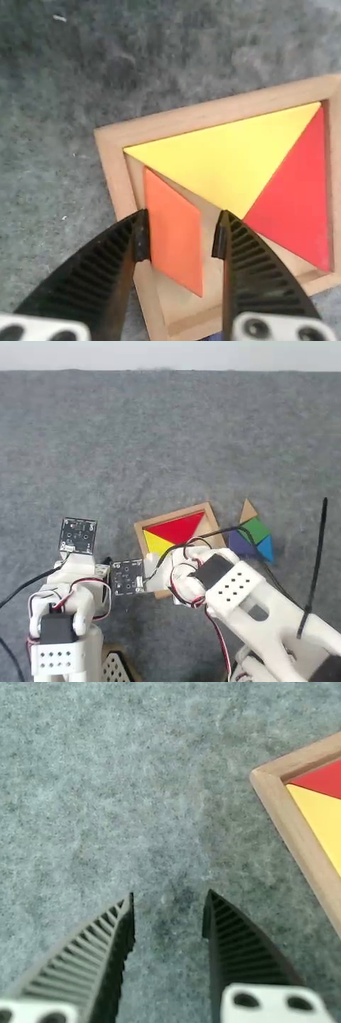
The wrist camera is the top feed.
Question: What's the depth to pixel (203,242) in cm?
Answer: Close to 16.5 cm.

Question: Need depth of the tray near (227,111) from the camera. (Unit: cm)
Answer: Roughly 14.8 cm from the viewpoint.

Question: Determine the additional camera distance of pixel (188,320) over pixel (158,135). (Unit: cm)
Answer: 3.1 cm.

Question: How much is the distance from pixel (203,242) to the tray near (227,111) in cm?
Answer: roughly 6.7 cm

